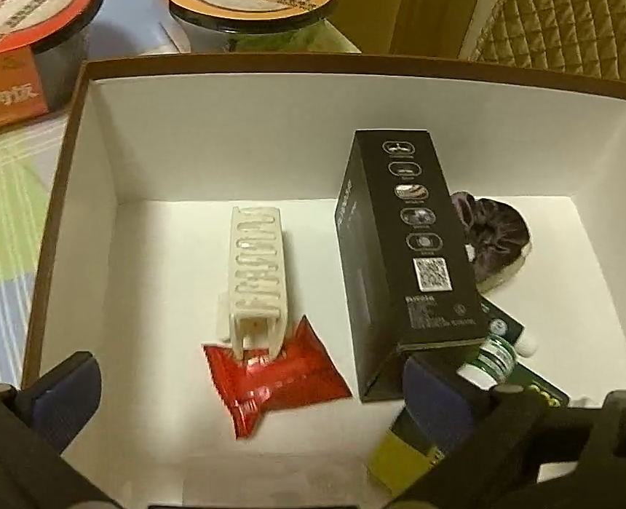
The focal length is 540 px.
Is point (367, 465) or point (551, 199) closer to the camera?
point (367, 465)

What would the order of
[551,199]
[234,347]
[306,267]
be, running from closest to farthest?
[234,347]
[306,267]
[551,199]

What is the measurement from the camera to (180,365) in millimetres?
280

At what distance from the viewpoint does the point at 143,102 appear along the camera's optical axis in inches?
10.38

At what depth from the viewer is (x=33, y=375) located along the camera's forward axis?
16.0cm

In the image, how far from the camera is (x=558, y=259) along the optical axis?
353mm

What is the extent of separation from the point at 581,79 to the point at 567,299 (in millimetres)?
143

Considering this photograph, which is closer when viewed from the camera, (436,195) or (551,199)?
(436,195)

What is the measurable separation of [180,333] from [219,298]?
3.1 cm

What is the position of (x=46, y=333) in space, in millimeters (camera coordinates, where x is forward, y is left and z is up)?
(174, 93, -29)

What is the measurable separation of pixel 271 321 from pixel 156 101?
12.7 centimetres

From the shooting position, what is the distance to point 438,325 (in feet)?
0.741

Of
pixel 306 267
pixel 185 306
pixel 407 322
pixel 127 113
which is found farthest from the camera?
pixel 306 267

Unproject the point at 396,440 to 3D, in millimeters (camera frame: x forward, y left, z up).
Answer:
(271, -45, -97)

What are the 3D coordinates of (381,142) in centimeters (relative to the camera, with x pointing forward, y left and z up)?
(28.0, -3.6, 5.8)

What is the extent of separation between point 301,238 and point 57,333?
7.01 inches

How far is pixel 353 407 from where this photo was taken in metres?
0.281

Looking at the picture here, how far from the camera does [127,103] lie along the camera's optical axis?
0.864 ft

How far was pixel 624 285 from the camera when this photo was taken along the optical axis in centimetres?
32.8

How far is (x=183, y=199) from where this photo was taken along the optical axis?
13.23 inches

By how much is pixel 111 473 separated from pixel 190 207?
171 mm

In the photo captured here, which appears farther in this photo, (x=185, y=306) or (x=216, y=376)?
(x=185, y=306)

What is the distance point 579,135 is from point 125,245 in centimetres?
30.0
